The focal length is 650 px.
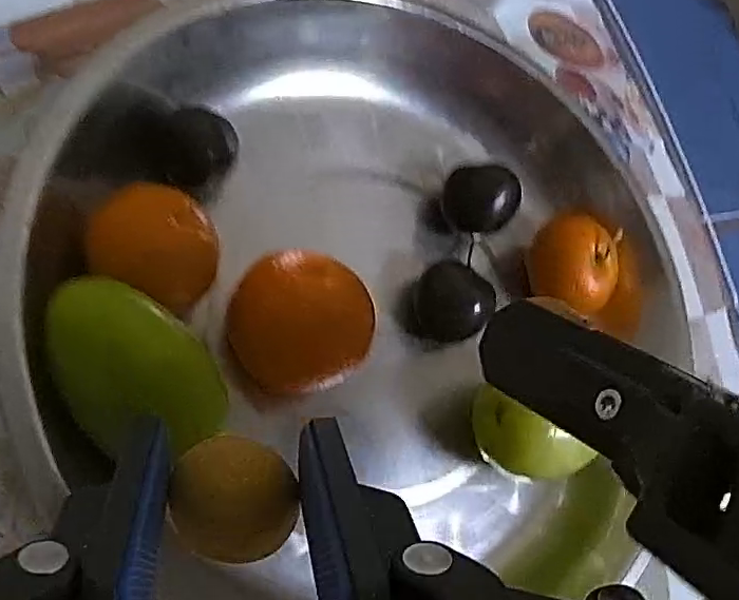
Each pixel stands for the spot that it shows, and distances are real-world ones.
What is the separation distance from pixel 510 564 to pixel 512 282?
10.2 cm

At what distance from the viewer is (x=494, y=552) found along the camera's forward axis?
0.20m

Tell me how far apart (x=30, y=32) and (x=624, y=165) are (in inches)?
9.12

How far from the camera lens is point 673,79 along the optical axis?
35.4 centimetres

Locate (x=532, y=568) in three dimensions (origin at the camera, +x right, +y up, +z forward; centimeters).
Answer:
(5.8, -9.0, 20.2)

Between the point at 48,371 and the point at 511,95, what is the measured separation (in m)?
0.20

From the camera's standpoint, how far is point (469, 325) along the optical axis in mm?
208

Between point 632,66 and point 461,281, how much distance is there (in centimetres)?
21.9

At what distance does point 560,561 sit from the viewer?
202 millimetres

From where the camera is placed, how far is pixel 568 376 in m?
0.11

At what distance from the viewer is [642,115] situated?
0.32 metres

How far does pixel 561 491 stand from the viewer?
221 mm

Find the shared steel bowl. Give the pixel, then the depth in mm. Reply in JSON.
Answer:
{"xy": [427, 30], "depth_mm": 229}

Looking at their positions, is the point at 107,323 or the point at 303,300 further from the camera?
the point at 303,300

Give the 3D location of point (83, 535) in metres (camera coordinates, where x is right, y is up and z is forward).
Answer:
(-0.040, -0.035, 0.083)

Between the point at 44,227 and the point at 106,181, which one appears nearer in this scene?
the point at 44,227

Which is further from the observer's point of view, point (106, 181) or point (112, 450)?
point (106, 181)

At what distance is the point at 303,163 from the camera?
21.8cm
